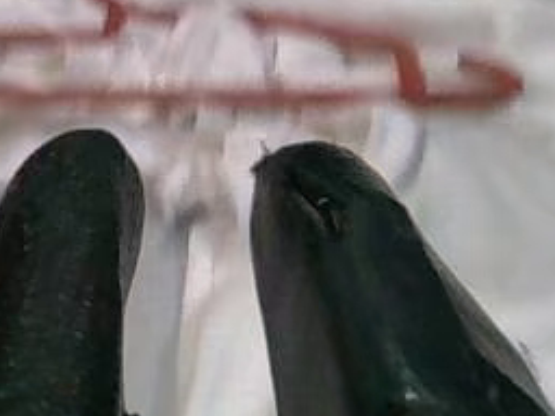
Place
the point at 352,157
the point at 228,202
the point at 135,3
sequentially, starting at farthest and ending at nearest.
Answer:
1. the point at 135,3
2. the point at 228,202
3. the point at 352,157

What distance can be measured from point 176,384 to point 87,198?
15.5 cm

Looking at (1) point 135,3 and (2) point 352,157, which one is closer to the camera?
(2) point 352,157

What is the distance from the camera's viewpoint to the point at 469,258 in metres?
0.254

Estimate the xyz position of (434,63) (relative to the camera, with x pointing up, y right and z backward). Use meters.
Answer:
(0.051, 0.054, -0.322)

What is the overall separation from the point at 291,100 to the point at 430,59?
0.057 metres

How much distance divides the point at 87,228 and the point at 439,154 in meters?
0.215

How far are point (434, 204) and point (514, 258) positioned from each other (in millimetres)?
28

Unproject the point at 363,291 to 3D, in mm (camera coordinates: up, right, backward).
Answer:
(-6, 6, -72)

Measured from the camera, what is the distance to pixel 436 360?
0.067 metres

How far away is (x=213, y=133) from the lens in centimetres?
30.1

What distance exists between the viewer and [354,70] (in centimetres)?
32.5

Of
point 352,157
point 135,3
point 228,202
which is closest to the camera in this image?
point 352,157

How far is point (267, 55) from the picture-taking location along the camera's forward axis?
334mm

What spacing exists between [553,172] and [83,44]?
180mm

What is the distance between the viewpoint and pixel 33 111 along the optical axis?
315mm

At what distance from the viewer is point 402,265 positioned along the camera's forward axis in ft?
0.248

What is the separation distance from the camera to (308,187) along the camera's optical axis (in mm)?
88

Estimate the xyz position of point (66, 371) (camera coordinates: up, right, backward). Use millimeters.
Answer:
(-12, -15, -63)

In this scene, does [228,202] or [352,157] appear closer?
[352,157]

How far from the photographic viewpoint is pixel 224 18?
0.354m

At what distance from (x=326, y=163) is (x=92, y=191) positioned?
0.024 meters
